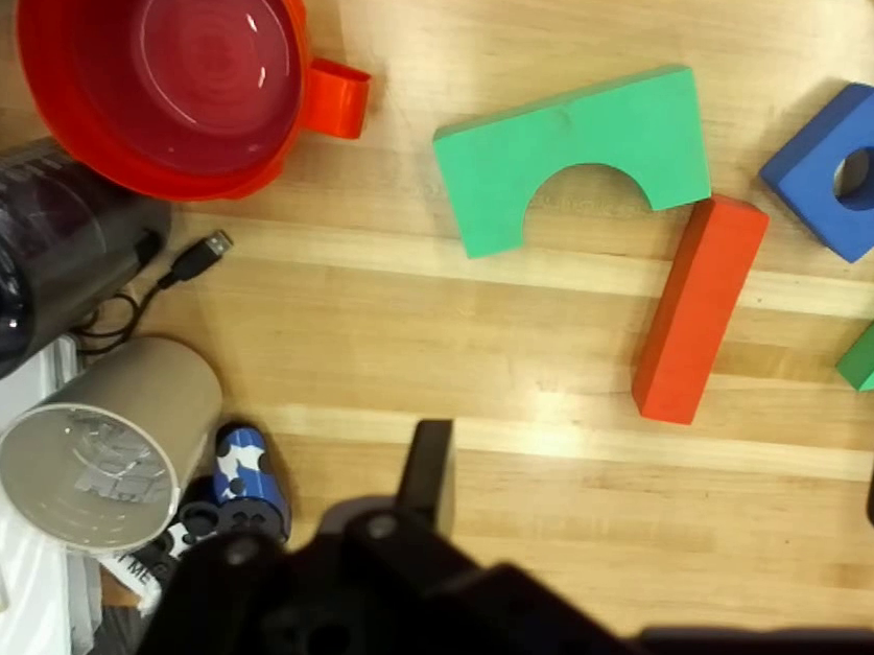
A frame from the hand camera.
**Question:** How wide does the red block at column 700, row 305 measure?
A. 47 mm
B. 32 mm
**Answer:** A

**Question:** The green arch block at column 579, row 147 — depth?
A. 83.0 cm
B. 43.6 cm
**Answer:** B

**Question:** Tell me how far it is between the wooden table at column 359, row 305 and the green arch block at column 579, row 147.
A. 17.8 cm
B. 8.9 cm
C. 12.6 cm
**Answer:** A

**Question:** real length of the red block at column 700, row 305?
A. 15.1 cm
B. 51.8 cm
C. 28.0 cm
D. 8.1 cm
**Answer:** A

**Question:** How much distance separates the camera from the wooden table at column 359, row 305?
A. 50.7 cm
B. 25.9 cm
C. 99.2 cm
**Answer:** A

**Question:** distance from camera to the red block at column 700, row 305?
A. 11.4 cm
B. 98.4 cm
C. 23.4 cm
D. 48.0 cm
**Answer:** D

